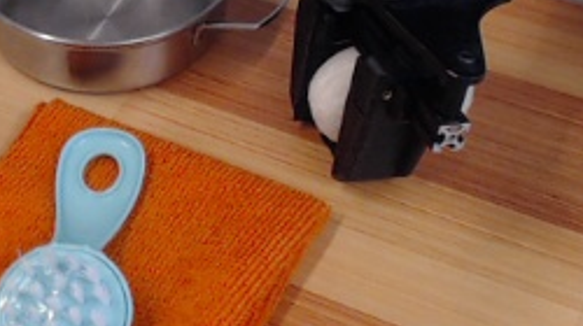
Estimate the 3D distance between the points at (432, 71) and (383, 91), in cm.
1.6
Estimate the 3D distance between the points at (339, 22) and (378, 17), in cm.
1.6
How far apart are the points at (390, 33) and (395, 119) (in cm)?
2.9
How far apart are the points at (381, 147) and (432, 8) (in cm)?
5.0
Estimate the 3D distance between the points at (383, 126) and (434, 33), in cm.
3.5
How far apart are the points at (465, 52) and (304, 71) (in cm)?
7.7
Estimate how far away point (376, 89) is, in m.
0.42
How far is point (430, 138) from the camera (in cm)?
40.8
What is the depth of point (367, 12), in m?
0.45
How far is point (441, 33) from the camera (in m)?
0.41
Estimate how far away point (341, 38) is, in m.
0.46
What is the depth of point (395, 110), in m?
0.42
